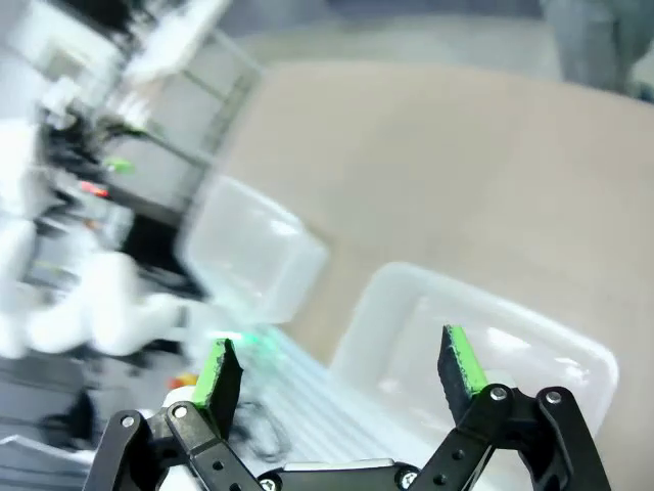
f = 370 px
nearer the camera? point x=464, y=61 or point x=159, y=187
Point x=464, y=61 is nearer.
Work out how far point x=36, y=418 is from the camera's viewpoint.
The camera is 2.38 m from point x=36, y=418.
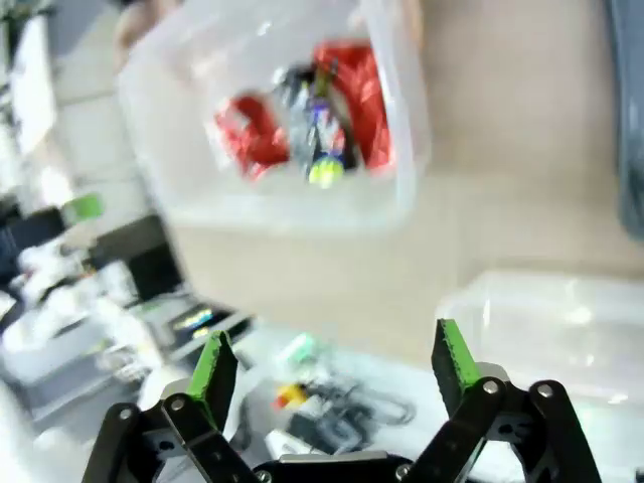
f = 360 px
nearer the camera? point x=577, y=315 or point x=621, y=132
Point x=621, y=132 is nearer.
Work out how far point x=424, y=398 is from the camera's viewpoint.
The camera is 0.76 m from point x=424, y=398.
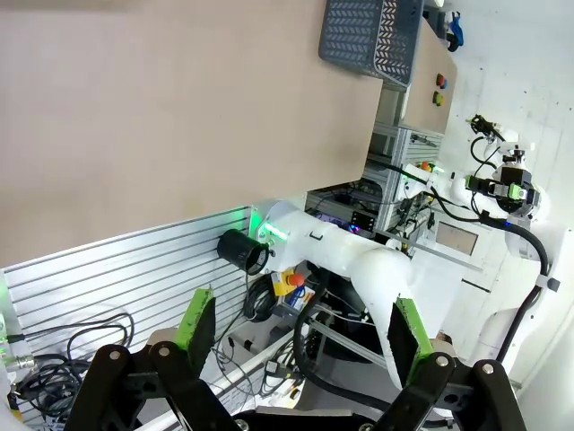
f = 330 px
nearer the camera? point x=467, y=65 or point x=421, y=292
Point x=421, y=292 is nearer.
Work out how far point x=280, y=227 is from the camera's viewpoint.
The camera is 0.84 m from point x=280, y=227.
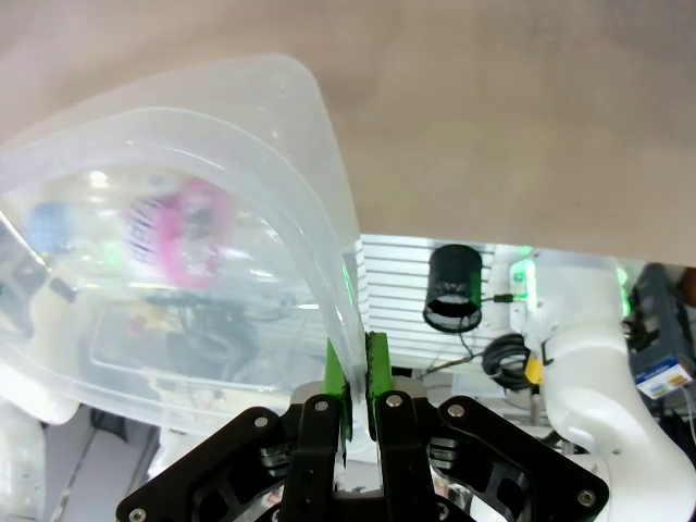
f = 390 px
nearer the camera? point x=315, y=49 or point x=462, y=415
Point x=462, y=415 is nearer.
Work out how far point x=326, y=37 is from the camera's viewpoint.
The camera is 0.25 m from point x=326, y=37.
